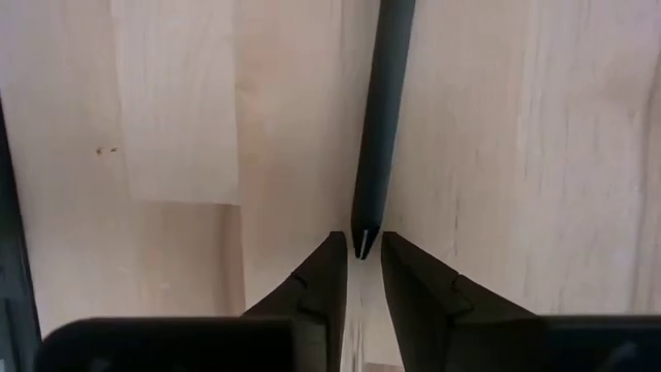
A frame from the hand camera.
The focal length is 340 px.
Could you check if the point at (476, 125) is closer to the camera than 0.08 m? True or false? false
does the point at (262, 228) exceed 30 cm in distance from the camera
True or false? false
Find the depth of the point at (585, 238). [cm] 10.0 cm
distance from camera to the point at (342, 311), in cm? 8.4 cm
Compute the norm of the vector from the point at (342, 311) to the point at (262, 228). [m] 0.045 m
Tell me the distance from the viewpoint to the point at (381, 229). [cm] 11.0 cm
